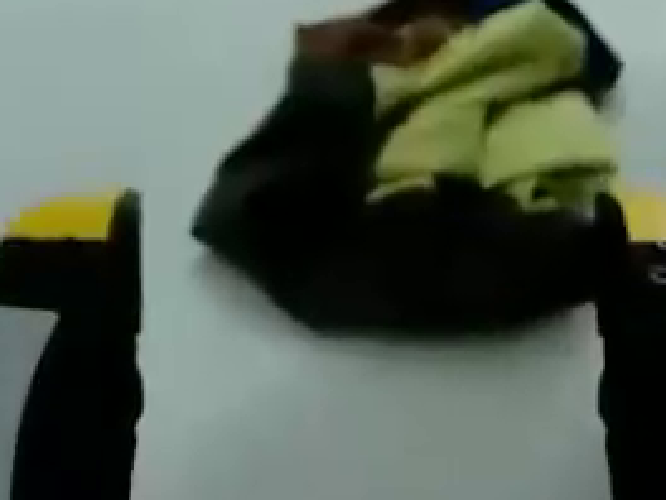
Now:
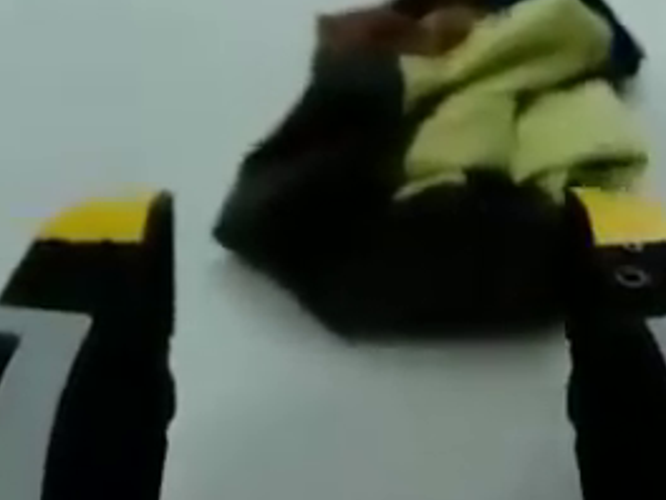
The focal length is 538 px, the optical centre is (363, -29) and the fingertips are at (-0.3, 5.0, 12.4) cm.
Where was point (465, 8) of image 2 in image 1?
[440, 19]
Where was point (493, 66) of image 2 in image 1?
[465, 76]
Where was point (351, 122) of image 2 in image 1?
[323, 129]
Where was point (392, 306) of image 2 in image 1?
[368, 305]
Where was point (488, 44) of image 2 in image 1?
[462, 54]
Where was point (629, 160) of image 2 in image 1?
[600, 168]
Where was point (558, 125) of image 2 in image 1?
[529, 133]
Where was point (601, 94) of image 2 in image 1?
[574, 104]
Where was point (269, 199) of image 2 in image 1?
[246, 200]
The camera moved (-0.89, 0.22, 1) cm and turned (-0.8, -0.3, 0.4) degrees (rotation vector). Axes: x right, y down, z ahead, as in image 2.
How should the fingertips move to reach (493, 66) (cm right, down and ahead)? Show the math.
Same point in image 1: (465, 76)
Lens distortion: small
Corrected for the turn = (465, 76) rotated by (0.8, 0.3, -0.4) degrees = (468, 68)
Shift in x = 468 - 493 = -25 px
Pixels from centre = 468 - 363 = 105 px
Depth = (focal length · move right - pixels from centre · move ahead) / shift = (538 · (-0.89) - 105 · 1) / (-25) = (-478.82 - 105) / (-25) = -583.82 / (-25) = 23.4 cm
Right of the camera ≈ 5.8 cm
Down from the camera ≈ 4.3 cm
From the fingertips = (right, down, depth) - fingertips = (5.8, 4.3, 23.4) - (-0.3, 5.0, 12.4) = (6.1, -0.7, 11.0) cm
If I closed now, would that point be between the fingertips? no
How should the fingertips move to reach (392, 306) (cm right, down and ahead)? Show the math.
Same point in image 1: (368, 305)
Lens distortion: too large to triangulate
Depth ≈ 16.8 cm
Right of the camera ≈ 1.1 cm
Down from the camera ≈ 12.2 cm
From the fingertips = (right, down, depth) - fingertips = (1.1, 12.2, 16.8) - (-0.3, 5.0, 12.4) = (1.4, 7.2, 4.4) cm
If I closed now, would that point be between the fingertips? no
